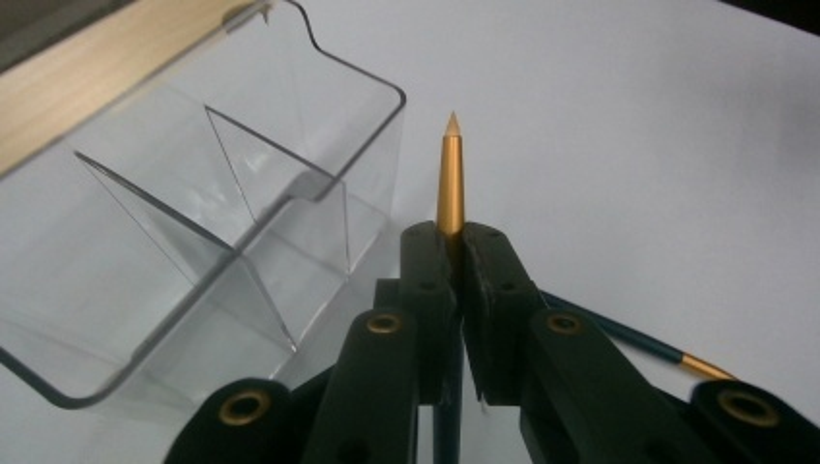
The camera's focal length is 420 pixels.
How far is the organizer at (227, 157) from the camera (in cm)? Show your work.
Actual size ≈ 11.1 cm
Edge pixels: (116, 103), (290, 356)
Apparent size = √((290 - 116)² + (356 - 103)²) = 307 px
Distance = focal length · actual size / apparent size = 420 · 11.1 / 307 = 15.2 cm
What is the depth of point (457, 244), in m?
0.090
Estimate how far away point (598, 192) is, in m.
0.248
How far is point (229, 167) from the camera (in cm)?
16.1
